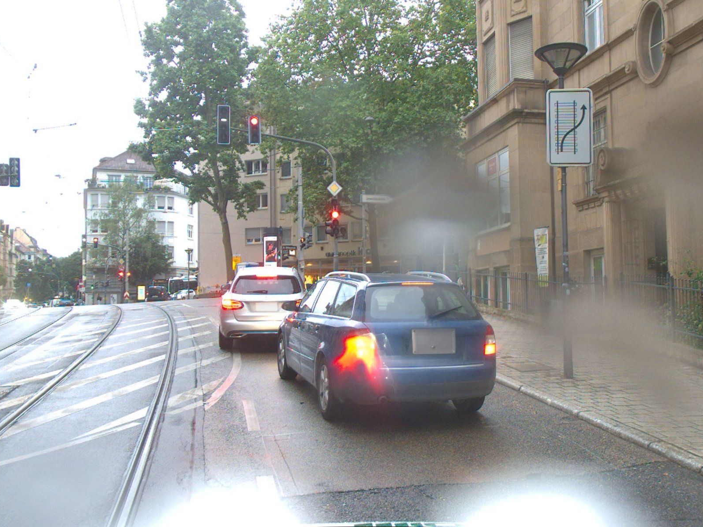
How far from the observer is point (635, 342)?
12265 millimetres

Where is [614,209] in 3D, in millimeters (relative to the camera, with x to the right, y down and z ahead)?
(5800, -1131, 15456)

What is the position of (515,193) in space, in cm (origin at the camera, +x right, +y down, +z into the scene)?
(452, -184, 1950)

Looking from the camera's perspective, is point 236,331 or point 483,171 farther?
point 483,171

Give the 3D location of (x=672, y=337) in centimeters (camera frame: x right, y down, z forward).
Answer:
(512, 113, 1117)

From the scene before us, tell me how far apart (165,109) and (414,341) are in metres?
49.5

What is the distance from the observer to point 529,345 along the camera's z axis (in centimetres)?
1265

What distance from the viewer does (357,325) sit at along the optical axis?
22.0ft

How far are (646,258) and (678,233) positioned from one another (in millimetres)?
2193

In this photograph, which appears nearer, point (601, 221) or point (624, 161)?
point (624, 161)

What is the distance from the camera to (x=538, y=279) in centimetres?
1907

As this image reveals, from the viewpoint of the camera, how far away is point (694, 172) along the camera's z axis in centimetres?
1325

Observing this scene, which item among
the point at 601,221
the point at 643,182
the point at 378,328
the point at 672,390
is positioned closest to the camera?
the point at 378,328

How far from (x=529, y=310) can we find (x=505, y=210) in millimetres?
6405

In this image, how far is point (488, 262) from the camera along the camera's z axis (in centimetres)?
2130

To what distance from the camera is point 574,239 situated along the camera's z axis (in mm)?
18187

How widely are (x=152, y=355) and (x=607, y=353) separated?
7.61 m

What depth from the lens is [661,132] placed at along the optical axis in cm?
1346

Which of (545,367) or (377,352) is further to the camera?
(545,367)

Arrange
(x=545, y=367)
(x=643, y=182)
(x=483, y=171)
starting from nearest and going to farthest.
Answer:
(x=545, y=367) < (x=643, y=182) < (x=483, y=171)

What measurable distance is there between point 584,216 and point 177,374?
11.6m

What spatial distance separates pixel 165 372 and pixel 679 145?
10.1 m

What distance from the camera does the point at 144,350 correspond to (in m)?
13.2
